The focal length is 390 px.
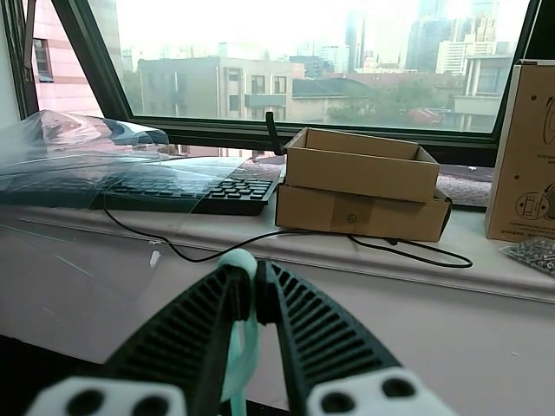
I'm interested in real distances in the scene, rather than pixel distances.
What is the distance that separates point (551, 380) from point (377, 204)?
243 mm

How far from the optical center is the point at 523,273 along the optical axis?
1.092 ft

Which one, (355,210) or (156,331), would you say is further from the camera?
(355,210)

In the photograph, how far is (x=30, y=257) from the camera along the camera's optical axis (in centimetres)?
48.1

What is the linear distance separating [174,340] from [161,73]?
0.68 meters

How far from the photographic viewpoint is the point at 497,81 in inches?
22.79

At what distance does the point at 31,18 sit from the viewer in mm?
556

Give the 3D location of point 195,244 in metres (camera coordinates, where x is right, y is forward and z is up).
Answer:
(-0.082, 0.409, -0.044)

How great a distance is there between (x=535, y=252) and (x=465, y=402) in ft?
0.60

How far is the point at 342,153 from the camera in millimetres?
350

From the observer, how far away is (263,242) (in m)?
0.38

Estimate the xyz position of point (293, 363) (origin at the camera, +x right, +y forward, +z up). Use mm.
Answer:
(4, 88, -36)

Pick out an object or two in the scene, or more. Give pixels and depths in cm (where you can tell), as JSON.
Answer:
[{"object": "mint strap", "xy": [238, 342]}, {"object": "black keyboard", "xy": [192, 185], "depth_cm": 46.1}]

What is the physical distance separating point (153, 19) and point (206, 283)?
2.122 feet

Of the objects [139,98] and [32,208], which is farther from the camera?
[139,98]

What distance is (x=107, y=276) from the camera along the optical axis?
0.46 m

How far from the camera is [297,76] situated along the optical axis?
65.1cm

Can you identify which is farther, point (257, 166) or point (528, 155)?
point (257, 166)
